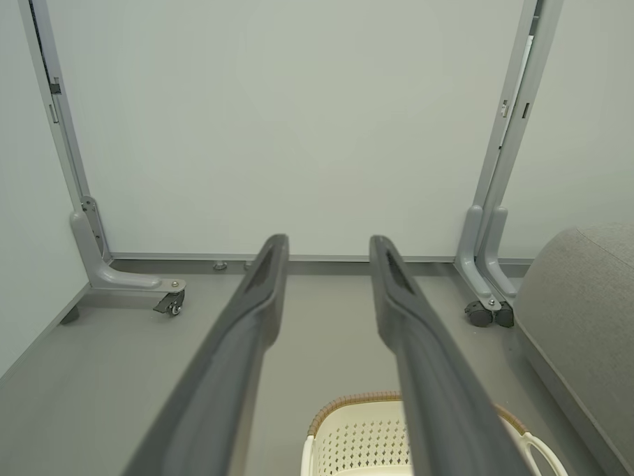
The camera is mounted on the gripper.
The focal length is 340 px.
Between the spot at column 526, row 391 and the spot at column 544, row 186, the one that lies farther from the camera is the spot at column 544, row 186.
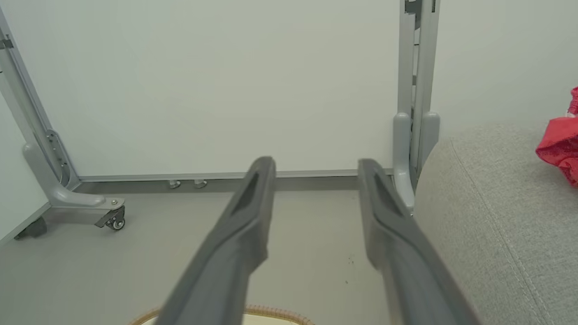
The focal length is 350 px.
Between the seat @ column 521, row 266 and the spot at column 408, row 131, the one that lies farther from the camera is the spot at column 408, row 131.
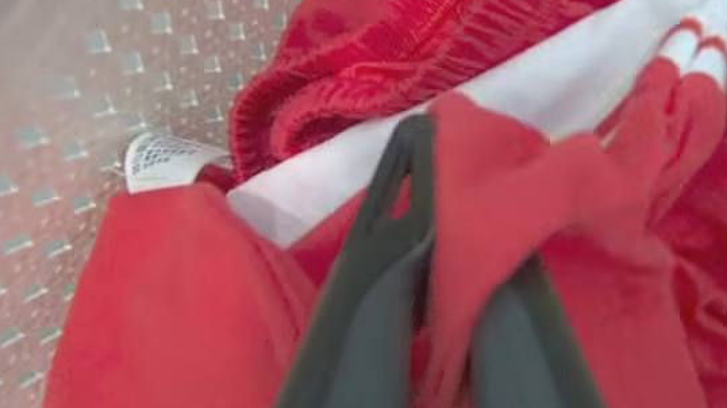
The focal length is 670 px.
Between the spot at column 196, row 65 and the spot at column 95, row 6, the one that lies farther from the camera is the spot at column 196, row 65.
